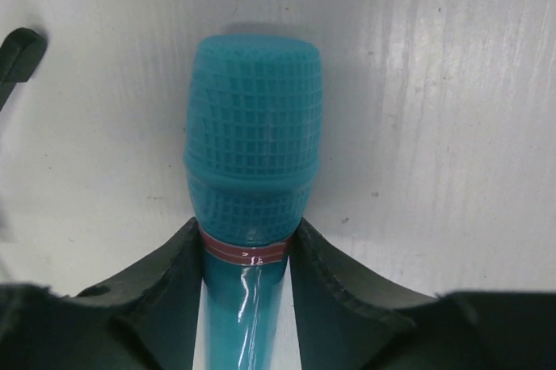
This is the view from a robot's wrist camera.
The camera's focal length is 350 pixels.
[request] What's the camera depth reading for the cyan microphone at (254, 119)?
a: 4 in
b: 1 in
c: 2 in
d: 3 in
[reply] a: 4 in
